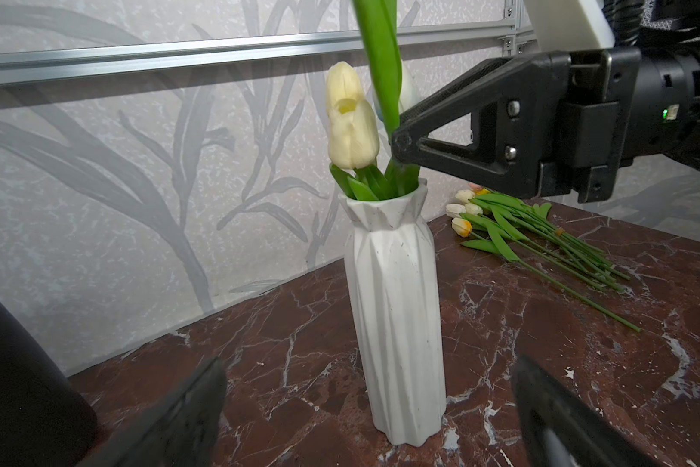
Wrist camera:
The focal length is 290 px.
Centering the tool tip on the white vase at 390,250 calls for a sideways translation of 19 mm to the right.
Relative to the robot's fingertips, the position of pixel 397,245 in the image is higher.
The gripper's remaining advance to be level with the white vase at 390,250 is 115 mm.
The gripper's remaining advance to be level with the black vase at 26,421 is 107 mm.
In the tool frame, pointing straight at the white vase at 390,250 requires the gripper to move down.
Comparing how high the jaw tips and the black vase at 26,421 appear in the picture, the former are higher.
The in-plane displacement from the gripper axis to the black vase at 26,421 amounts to 331 mm to the left and 212 mm down.
